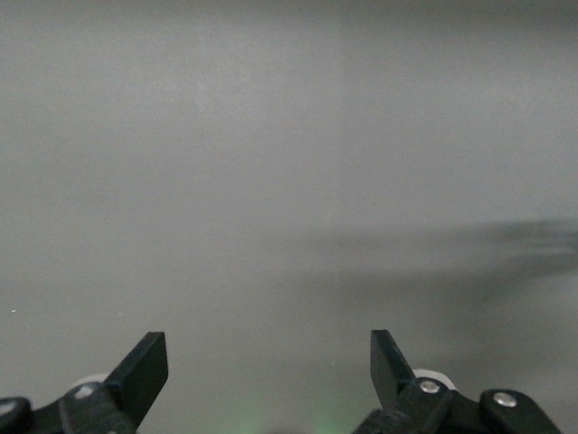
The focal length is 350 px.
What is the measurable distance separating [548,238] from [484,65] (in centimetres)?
30.7

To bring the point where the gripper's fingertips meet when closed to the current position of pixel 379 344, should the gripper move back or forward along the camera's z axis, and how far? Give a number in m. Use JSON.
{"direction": "back", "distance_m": 0.029}

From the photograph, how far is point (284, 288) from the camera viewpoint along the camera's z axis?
23.71 inches

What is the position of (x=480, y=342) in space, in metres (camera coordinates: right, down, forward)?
(0.340, 0.219, 0.627)

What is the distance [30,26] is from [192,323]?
1.707ft

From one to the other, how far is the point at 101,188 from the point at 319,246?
14.44 inches

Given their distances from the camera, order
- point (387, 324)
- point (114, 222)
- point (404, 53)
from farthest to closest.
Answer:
point (387, 324) > point (114, 222) > point (404, 53)

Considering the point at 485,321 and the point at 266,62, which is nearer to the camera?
the point at 266,62

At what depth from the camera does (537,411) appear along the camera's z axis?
0.093 meters

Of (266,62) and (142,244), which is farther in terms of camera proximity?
(142,244)

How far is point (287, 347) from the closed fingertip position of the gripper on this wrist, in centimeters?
49.0

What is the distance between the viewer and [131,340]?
62.0 cm

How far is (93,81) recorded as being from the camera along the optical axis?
528 millimetres

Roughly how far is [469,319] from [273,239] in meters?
0.376

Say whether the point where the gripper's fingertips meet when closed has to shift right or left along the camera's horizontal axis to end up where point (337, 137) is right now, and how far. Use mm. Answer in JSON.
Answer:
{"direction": "right", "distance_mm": 82}

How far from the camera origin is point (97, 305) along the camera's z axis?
1.986 feet

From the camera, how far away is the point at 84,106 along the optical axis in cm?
53.6

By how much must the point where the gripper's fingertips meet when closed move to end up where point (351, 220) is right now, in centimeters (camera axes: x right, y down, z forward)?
(10.9, -6.3, 41.3)

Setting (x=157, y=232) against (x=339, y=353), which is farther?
(x=339, y=353)

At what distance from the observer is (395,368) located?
117mm

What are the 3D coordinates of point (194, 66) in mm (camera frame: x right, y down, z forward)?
(-147, -233, 525)

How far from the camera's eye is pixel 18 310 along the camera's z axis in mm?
606

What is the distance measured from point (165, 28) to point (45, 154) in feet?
0.898

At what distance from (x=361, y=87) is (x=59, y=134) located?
1.565ft

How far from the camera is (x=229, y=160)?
1.822 ft

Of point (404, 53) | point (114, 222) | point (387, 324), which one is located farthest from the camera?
point (387, 324)

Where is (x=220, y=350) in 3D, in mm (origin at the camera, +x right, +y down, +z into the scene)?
(-127, 232, 626)
